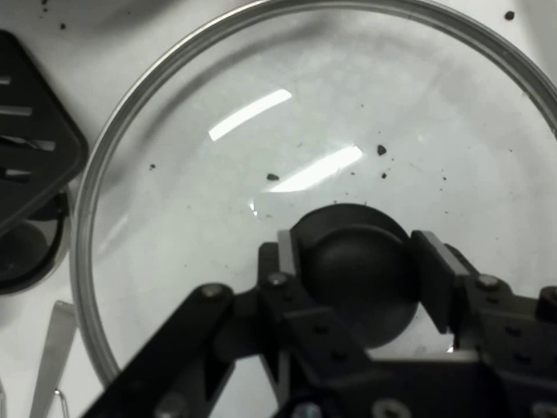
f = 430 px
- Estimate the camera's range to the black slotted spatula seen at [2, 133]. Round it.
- 22 centimeters.
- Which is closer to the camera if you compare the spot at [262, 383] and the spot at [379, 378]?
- The spot at [379, 378].
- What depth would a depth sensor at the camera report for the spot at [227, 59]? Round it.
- 24 centimeters.
